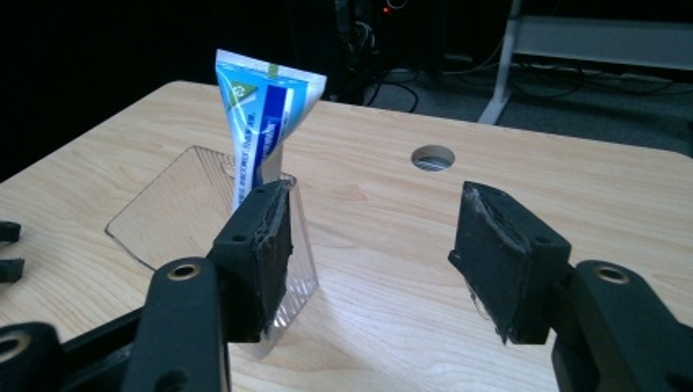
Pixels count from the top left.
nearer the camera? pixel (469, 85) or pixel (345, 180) Pixel (345, 180).
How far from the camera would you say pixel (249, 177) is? About 19.4 cm.
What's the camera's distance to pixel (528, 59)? About 179.8 cm.
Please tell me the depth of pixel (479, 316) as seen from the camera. About 26.9 cm.
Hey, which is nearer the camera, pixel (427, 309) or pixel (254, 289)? Pixel (254, 289).
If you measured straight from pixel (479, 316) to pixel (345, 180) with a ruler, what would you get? About 20.1 cm.
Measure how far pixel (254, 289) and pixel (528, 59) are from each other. About 209.5 cm.
